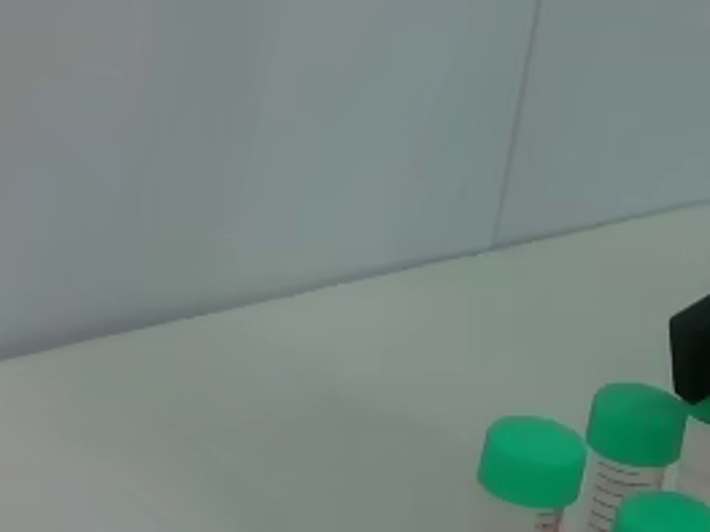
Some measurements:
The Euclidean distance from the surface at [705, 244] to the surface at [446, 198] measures 170 millimeters.
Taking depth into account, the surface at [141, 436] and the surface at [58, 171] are 105 millimeters apart.
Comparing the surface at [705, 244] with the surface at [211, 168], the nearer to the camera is the surface at [211, 168].
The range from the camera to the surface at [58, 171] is 597 millimeters.
